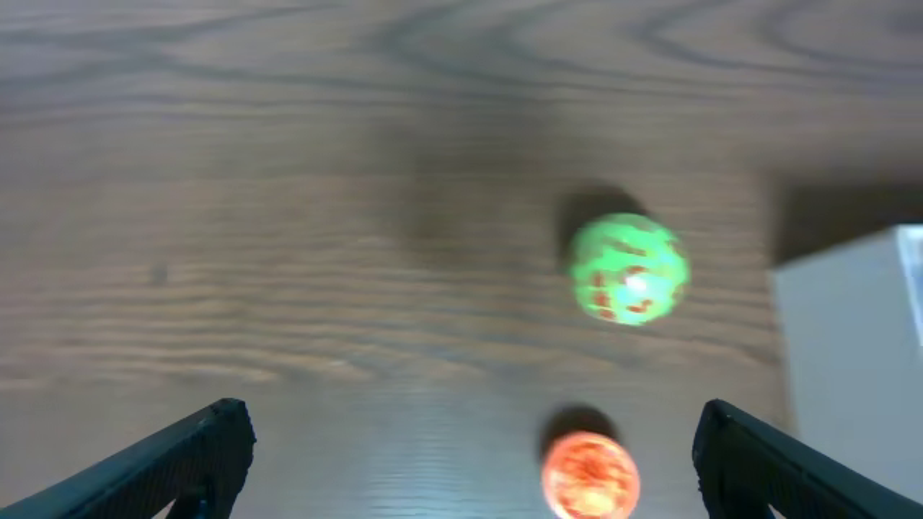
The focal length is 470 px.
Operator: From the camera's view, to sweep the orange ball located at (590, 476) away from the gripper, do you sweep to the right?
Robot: yes
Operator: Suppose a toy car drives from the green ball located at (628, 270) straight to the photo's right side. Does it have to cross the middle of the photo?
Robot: no
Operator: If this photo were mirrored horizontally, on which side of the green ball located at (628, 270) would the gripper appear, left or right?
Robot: right
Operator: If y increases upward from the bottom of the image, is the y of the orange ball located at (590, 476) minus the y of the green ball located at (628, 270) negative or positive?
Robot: negative
